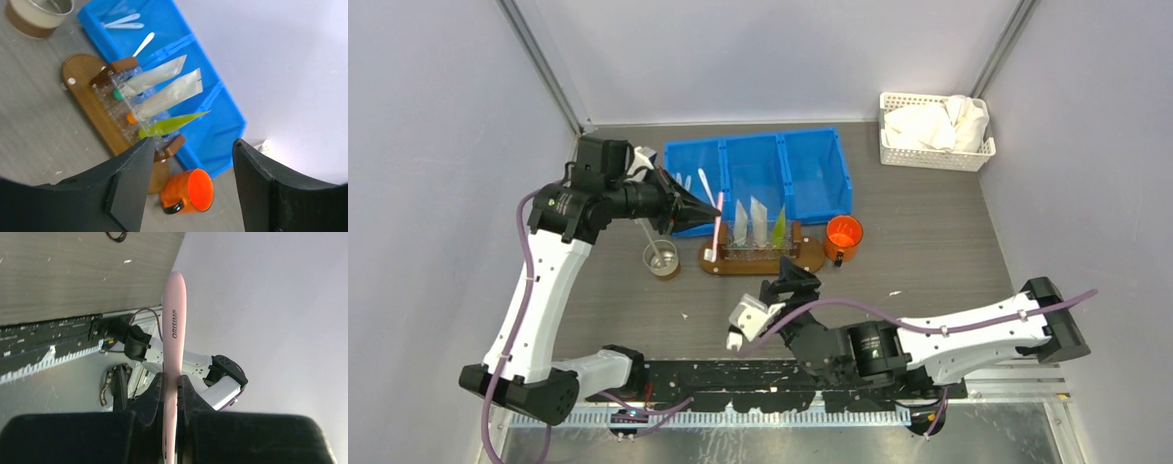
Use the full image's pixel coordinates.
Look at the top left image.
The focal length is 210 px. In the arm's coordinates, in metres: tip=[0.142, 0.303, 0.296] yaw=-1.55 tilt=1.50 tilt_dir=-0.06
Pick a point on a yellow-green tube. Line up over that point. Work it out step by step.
Yellow-green tube: pixel (174, 123)
Where the gripper would land: (44, 201)
Error right in the picture ~ 0.115 m
Error up in the picture ~ 0.128 m
Picture right, in the arm's axes = (cos(yaw), sin(yaw)) = (cos(-1.55), sin(-1.55)) = (0.021, -1.000)
Picture up, in the arm's axes = (-sin(yaw), cos(yaw)) = (1.000, 0.021)
Move = error right * picture right + error up * picture up = 0.115 * (0.021, -1.000) + 0.128 * (1.000, 0.021) = (0.130, -0.112) m
New position = tip + move = (0.142, 0.303) + (0.130, -0.112) = (0.272, 0.191) m
Distance to move = sqrt(0.130**2 + (-0.112)**2) = 0.172 m
Already lined up (within 0.02 m)? 0.172 >= 0.02, so no
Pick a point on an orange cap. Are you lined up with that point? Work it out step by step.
Orange cap: pixel (132, 118)
Where the gripper would land: (44, 201)
Error right in the picture ~ 0.070 m
Error up in the picture ~ 0.146 m
Picture right, in the arm's axes = (cos(yaw), sin(yaw)) = (cos(-1.55), sin(-1.55)) = (0.021, -1.000)
Picture up, in the arm's axes = (-sin(yaw), cos(yaw)) = (1.000, 0.021)
Move = error right * picture right + error up * picture up = 0.070 * (0.021, -1.000) + 0.146 * (1.000, 0.021) = (0.147, -0.067) m
New position = tip + move = (0.142, 0.303) + (0.147, -0.067) = (0.289, 0.236) m
Distance to move = sqrt(0.147**2 + (-0.067)**2) = 0.162 m
Lined up (within 0.02 m)? 0.162 >= 0.02, so no
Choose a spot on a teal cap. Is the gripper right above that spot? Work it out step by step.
Teal cap: pixel (118, 94)
Where the gripper would land: (44, 201)
Error right in the picture ~ 0.031 m
Error up in the picture ~ 0.174 m
Picture right, in the arm's axes = (cos(yaw), sin(yaw)) = (cos(-1.55), sin(-1.55)) = (0.021, -1.000)
Picture up, in the arm's axes = (-sin(yaw), cos(yaw)) = (1.000, 0.021)
Move = error right * picture right + error up * picture up = 0.031 * (0.021, -1.000) + 0.174 * (1.000, 0.021) = (0.175, -0.027) m
New position = tip + move = (0.142, 0.303) + (0.175, -0.027) = (0.317, 0.276) m
Distance to move = sqrt(0.175**2 + (-0.027)**2) = 0.177 m
Lined up (within 0.02 m)? 0.177 >= 0.02, so no
